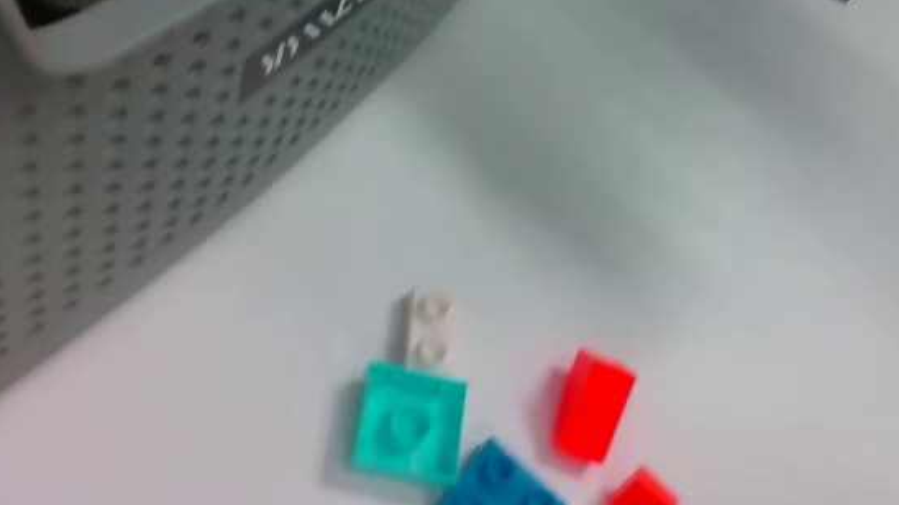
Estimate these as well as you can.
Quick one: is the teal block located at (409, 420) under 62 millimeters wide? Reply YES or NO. YES
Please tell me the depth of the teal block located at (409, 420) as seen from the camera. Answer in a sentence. It's roughly 308 millimeters from the lens.
